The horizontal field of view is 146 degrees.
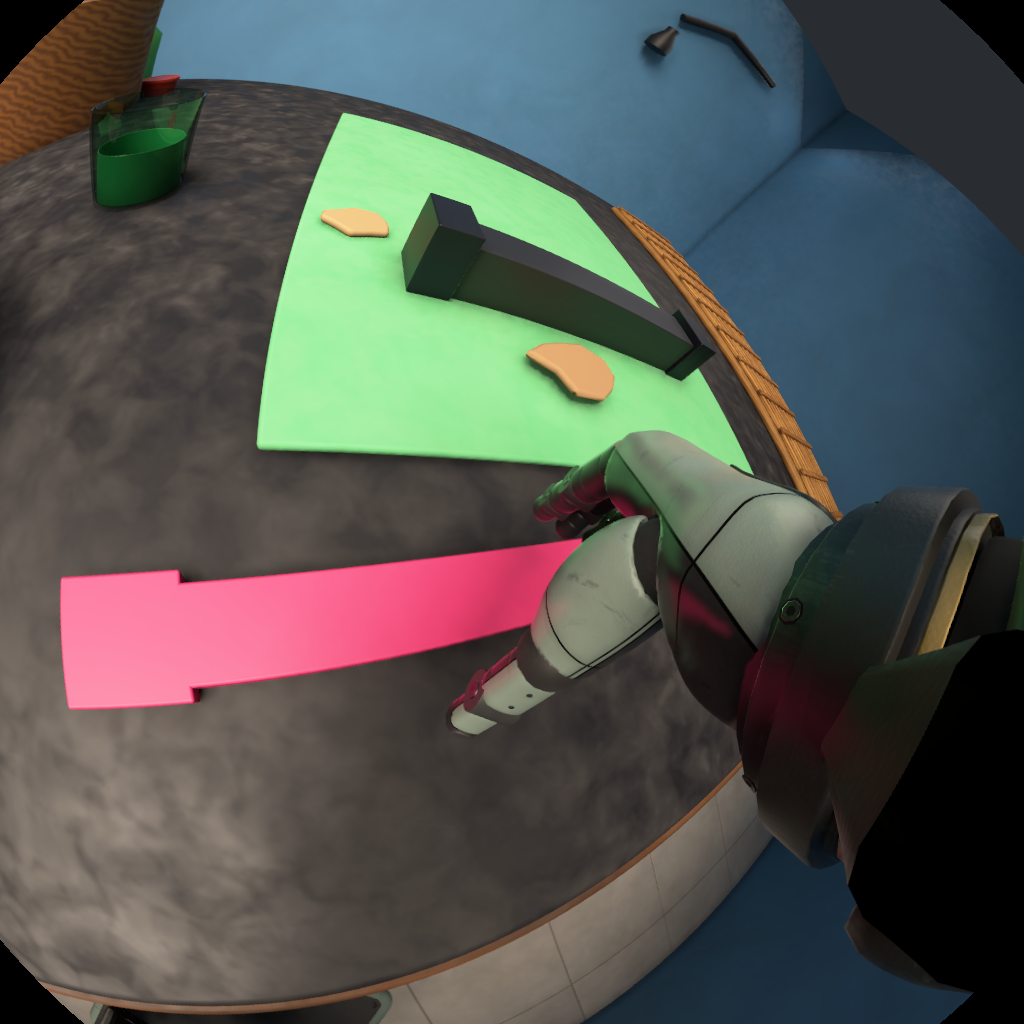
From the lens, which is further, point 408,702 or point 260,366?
point 260,366

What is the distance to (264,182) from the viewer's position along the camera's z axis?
0.34 meters

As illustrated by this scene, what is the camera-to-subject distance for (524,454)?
34.1 cm

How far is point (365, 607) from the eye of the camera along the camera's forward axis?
210 millimetres

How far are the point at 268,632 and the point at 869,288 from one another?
2.51m

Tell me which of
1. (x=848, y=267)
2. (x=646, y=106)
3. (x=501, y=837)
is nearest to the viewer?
(x=501, y=837)

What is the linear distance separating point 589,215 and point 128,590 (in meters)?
1.37

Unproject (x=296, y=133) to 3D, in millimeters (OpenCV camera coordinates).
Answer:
(-414, -728, 444)

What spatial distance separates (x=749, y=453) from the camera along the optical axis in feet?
2.35

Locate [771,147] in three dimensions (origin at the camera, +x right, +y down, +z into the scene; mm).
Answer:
(1538, -2160, 1308)

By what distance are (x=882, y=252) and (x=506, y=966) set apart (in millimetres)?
3262

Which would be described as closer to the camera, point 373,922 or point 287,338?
point 373,922

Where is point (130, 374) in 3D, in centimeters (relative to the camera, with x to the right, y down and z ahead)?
(-27.7, -10.0, 18.6)

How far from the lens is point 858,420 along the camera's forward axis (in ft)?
4.64

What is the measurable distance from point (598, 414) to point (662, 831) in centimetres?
42.6

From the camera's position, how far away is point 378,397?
0.936 ft

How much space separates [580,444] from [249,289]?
0.35 m

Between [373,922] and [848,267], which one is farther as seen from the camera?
[848,267]

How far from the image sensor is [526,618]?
10.31 inches

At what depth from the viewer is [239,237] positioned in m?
0.28

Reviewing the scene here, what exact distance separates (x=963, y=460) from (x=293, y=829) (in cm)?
231.1

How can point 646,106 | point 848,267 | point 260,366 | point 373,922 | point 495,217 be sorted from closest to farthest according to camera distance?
point 373,922
point 260,366
point 495,217
point 646,106
point 848,267

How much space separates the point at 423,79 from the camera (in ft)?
3.07
